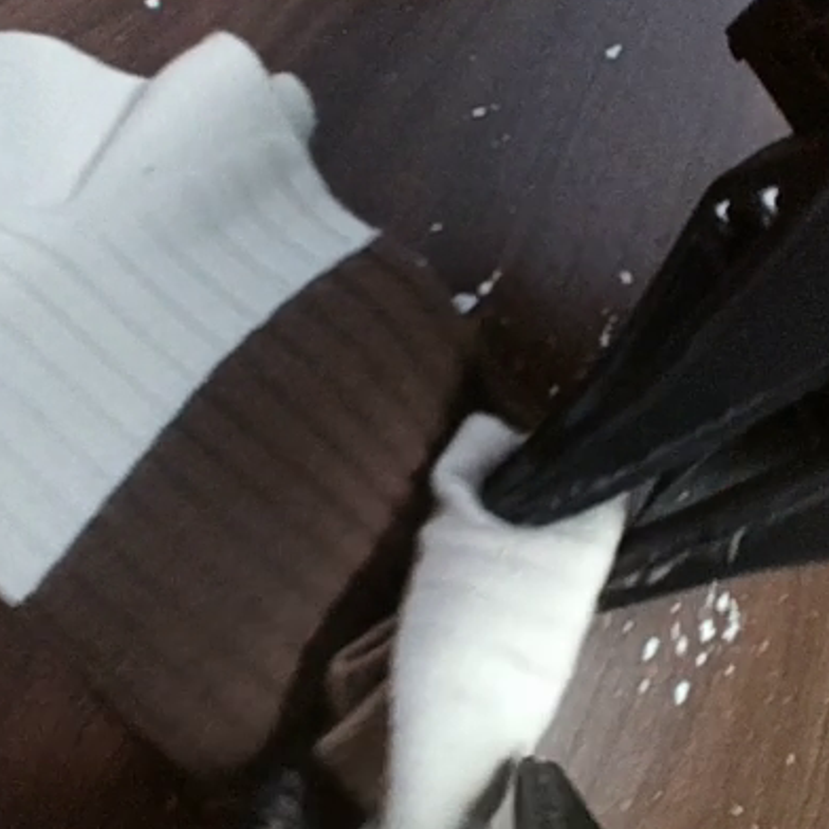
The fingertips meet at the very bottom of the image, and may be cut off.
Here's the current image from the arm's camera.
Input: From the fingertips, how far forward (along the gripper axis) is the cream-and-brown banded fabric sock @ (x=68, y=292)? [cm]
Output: Around 3.4 cm
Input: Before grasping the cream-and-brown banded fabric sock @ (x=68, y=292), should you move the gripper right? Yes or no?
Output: No
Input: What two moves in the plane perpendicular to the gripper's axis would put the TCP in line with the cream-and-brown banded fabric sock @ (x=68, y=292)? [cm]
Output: 5.3 cm to the left, then 6.4 cm up
